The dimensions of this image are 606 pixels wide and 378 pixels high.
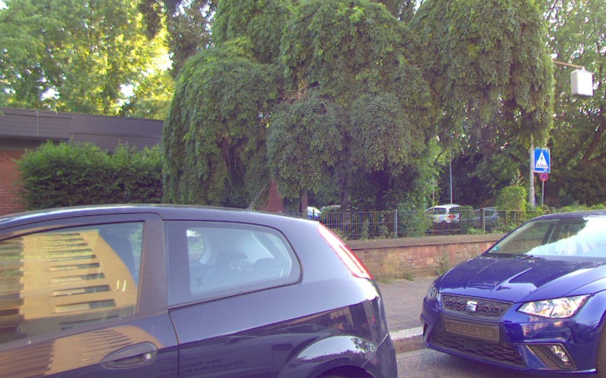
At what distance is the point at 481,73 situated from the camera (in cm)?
873

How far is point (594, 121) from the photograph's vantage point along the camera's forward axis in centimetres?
3312

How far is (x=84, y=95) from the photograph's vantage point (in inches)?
1662

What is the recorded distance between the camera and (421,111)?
9136 millimetres

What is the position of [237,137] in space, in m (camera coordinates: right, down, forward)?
(-1.27, -0.97, 9.97)

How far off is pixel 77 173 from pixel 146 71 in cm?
4155

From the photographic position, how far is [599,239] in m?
6.31

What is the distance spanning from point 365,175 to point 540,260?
276 inches

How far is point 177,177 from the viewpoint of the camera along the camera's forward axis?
34.9ft

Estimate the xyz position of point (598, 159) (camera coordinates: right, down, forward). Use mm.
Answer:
(18482, -1778, 31037)

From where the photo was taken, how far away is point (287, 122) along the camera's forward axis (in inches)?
355

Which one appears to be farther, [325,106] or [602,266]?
[325,106]

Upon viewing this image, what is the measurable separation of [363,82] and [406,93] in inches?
31.3

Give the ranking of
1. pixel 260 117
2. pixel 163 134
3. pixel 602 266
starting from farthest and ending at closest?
1. pixel 163 134
2. pixel 260 117
3. pixel 602 266

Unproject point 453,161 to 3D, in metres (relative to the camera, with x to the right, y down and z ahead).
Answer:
(12.31, -2.16, 41.00)

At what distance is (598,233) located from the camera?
6488mm

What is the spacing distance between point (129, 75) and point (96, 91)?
300 cm

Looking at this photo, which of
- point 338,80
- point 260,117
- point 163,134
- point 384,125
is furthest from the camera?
point 163,134

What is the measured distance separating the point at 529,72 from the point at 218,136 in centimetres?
585

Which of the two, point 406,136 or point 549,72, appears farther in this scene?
point 549,72

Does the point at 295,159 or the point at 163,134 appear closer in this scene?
the point at 295,159

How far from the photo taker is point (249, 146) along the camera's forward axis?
9.85 meters

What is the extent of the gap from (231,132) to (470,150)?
30.6 m
